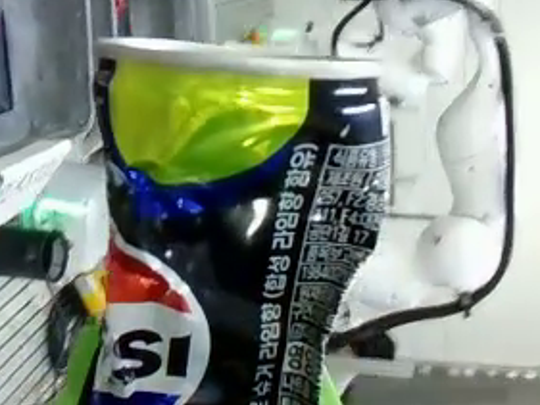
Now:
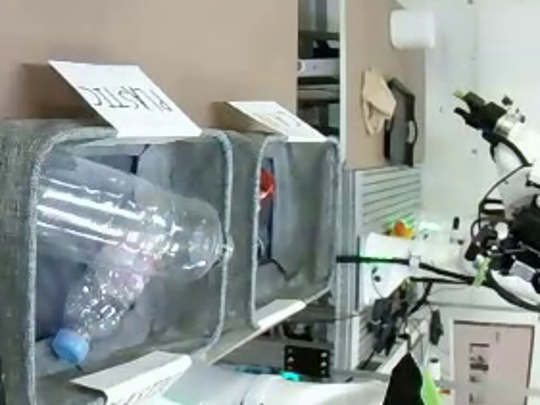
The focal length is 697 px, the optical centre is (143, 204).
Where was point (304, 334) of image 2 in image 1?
hidden
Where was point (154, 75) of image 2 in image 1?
out of view
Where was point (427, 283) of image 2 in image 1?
hidden
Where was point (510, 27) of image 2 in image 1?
out of view
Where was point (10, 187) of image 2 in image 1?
out of view
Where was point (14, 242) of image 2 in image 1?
out of view
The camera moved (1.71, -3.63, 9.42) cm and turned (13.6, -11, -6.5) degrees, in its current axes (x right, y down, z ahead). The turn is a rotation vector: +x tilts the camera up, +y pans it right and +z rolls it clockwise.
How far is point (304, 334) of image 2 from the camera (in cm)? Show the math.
Match in image 1: hidden, so can't triangulate
Depth by eye: about 216.7 cm
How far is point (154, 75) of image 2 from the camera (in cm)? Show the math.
Match in image 1: out of view, so can't triangulate
Depth by eye: about 75.0 cm
